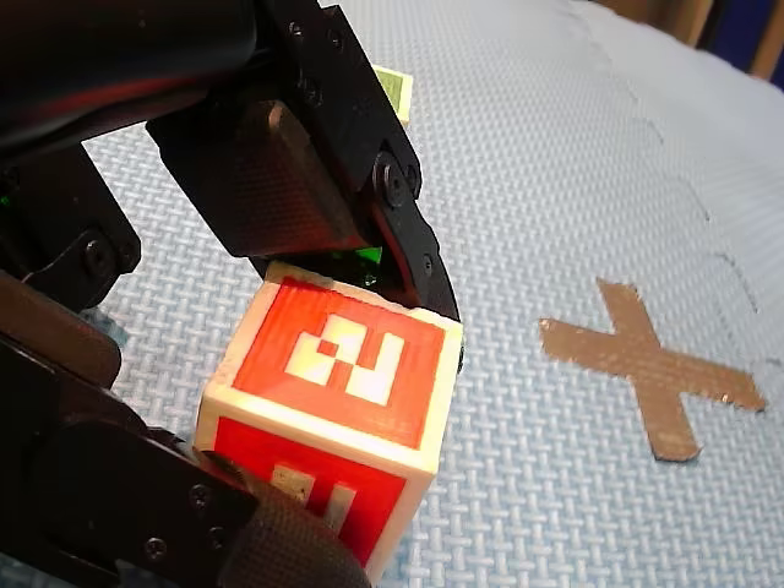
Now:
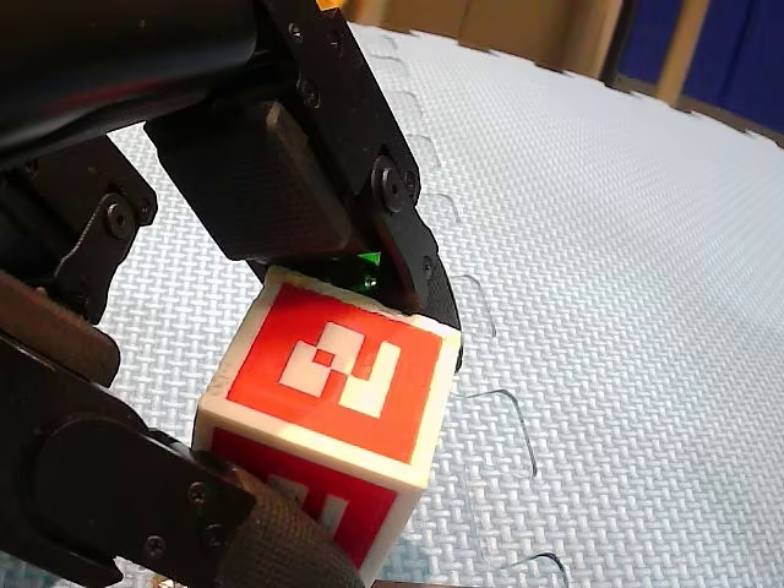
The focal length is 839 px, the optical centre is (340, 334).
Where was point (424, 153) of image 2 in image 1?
[618, 43]
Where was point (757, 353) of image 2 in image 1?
out of view
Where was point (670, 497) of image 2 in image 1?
out of view
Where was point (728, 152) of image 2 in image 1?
out of view
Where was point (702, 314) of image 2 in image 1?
out of view
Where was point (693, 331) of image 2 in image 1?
out of view
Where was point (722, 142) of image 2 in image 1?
out of view
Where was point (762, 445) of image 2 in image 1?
out of view
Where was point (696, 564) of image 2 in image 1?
out of view
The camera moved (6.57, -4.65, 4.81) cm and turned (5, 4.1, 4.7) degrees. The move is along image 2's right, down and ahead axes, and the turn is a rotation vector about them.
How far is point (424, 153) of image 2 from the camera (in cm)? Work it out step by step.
Same point in image 1: (618, 43)
Lens distortion: too large to triangulate
Depth ≈ 34.1 cm
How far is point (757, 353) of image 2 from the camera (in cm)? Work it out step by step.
Same point in image 1: out of view, so can't triangulate
Depth ≈ 27.1 cm
